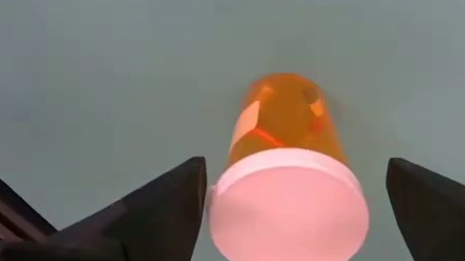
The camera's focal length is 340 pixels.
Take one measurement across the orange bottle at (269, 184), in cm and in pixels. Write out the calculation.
Physical size ≈ 4.2 cm
Edges: (210, 209), (344, 154)
Size in the image = √((344 − 210)² + (209 − 154)²) = 145 px
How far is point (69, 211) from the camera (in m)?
0.179
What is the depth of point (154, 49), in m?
0.133
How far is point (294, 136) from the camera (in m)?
0.099
